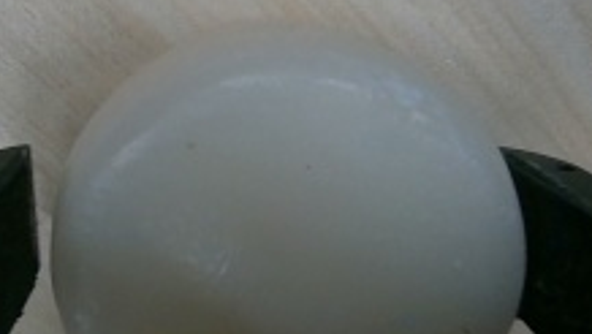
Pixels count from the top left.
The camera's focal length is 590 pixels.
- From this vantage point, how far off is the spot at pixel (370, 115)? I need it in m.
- approximately 0.074 m
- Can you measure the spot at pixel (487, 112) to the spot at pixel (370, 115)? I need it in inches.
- approximately 1.8 in
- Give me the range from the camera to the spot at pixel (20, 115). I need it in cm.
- approximately 10.1 cm
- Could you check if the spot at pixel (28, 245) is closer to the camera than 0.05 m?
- no
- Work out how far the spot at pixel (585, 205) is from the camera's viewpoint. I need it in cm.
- approximately 8.0 cm
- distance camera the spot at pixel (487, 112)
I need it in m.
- approximately 0.112 m
